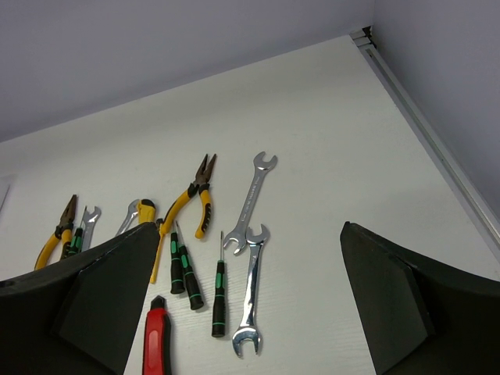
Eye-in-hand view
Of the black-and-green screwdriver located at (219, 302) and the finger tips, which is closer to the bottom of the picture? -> the black-and-green screwdriver located at (219, 302)
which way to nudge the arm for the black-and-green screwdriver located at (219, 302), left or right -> left
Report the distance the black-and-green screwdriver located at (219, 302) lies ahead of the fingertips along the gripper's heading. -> 62 millimeters
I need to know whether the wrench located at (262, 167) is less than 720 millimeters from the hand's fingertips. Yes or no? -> yes
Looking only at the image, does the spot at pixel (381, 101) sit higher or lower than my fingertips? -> higher
